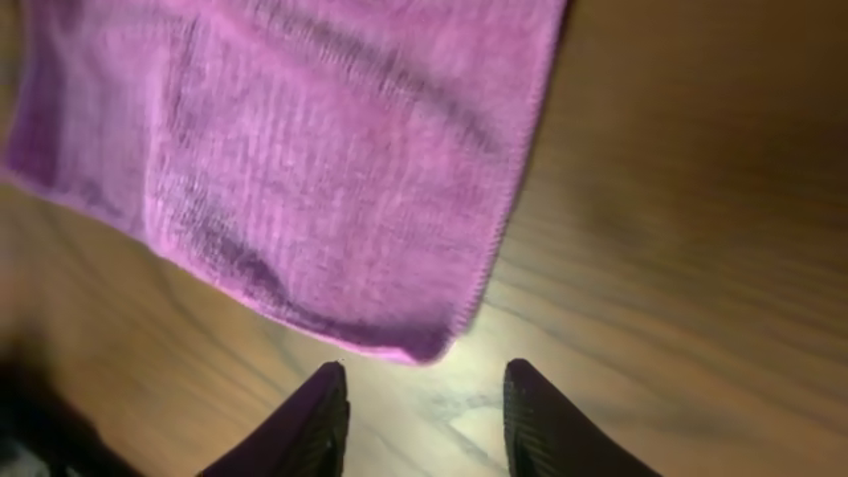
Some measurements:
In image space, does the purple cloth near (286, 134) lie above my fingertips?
yes
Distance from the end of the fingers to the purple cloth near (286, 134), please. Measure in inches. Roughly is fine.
5 in
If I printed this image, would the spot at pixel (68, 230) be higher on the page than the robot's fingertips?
yes
